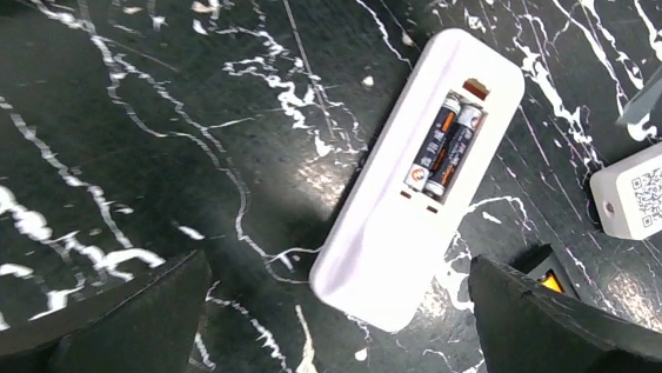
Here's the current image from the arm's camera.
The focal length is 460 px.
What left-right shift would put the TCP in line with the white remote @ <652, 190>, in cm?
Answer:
15.1cm right
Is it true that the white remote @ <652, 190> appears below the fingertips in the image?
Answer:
no
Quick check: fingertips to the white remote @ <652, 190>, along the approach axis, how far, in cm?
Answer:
around 6.7cm
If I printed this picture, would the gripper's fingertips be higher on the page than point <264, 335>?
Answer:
yes
